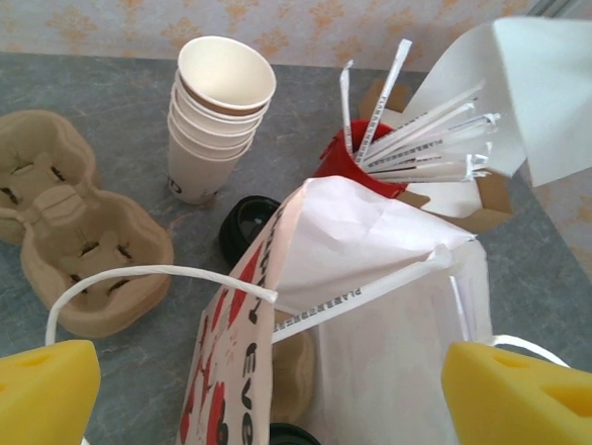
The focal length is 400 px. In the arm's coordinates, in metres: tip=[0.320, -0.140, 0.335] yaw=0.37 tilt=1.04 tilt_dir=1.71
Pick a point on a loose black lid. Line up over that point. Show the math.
Loose black lid: at (248, 227)
Going straight down, the gripper lands at: (145, 428)
Error right in the picture ≈ 0.077 m
Error up in the picture ≈ 0.194 m
Picture right, in the arm's axes = (cos(yaw), sin(yaw)) = (cos(0.37), sin(0.37)) = (0.932, 0.362)
Picture up, in the arm's axes = (-sin(yaw), cos(yaw)) = (-0.362, 0.932)
Move = error right · picture right + error up · picture up = 0.077 · (0.932, 0.362) + 0.194 · (-0.362, 0.932) = (0.002, 0.209) m
New position = tip + move = (0.320, -0.140) + (0.002, 0.209) = (0.322, 0.069) m
Length of the move = √(0.002² + 0.209²) = 0.209 m
Already lined up (within 0.02 m)? 0.209 ≥ 0.02, so no
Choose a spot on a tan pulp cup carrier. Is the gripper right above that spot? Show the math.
Tan pulp cup carrier: at (58, 221)
Going straight down, the gripper lands at: (145, 428)
Error right in the picture ≈ -0.100 m
Error up in the picture ≈ 0.145 m
Picture right, in the arm's axes = (cos(yaw), sin(yaw)) = (cos(0.37), sin(0.37)) = (0.932, 0.362)
Picture up, in the arm's axes = (-sin(yaw), cos(yaw)) = (-0.362, 0.932)
Move = error right · picture right + error up · picture up = -0.100 · (0.932, 0.362) + 0.145 · (-0.362, 0.932) = (-0.146, 0.099) m
New position = tip + move = (0.320, -0.140) + (-0.146, 0.099) = (0.174, -0.041) m
Length of the move = √((-0.146)² + 0.099²) = 0.176 m
Lined up (within 0.02 m)? 0.176 ≥ 0.02, so no
